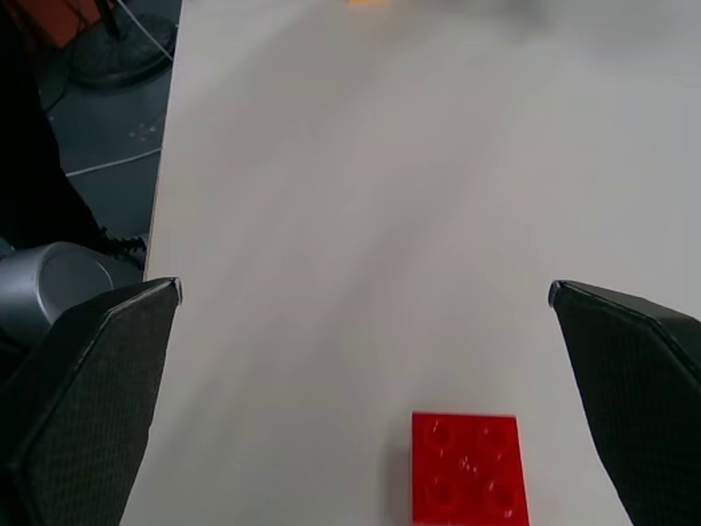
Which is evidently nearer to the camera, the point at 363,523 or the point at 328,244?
the point at 363,523

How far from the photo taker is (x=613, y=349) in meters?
0.082

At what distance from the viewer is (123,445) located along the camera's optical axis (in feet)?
0.242

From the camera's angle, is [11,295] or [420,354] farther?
[11,295]

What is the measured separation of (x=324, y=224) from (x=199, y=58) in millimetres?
177

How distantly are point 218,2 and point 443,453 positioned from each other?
1.198 feet

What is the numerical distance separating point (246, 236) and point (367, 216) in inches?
2.26

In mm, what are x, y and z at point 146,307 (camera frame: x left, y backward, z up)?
(33, -84, -7)

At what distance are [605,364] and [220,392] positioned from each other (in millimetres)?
152

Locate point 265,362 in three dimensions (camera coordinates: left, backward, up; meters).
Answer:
(0.033, -0.208, -0.039)

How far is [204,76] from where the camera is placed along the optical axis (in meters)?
0.332

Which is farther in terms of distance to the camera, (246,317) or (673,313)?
(246,317)

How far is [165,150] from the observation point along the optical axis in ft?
0.958

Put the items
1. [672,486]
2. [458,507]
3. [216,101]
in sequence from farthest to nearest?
[216,101], [458,507], [672,486]

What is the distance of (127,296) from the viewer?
0.268 feet

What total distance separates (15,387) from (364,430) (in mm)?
144

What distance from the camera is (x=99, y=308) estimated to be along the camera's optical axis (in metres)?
0.074

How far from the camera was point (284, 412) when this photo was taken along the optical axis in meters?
0.195

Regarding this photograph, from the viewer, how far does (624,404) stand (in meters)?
0.079

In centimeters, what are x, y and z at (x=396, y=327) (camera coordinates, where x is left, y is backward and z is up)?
(-1.8, -21.2, -2.5)

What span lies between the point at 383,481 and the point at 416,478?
0.035m

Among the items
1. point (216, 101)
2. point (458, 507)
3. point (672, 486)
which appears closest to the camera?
point (672, 486)

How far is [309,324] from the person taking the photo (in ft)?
0.710
